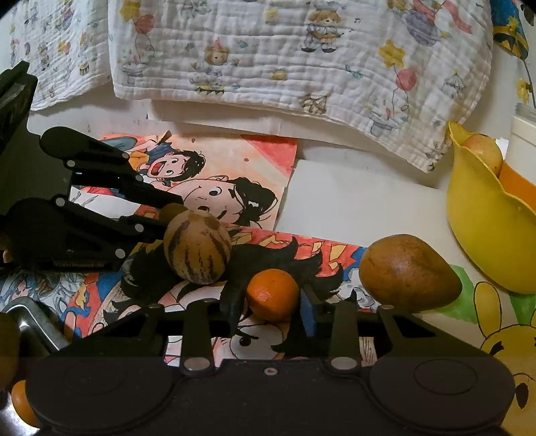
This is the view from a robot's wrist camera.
If a detector's box slid from the striped melon-like fruit near (196, 239) onto the brown avocado-shaped fruit near (402, 273) by mistake, did it slide right or left? right
Numbering the items starting from the image's right edge, which gets number 1, the striped melon-like fruit near (196, 239) or the brown avocado-shaped fruit near (402, 273)? the brown avocado-shaped fruit
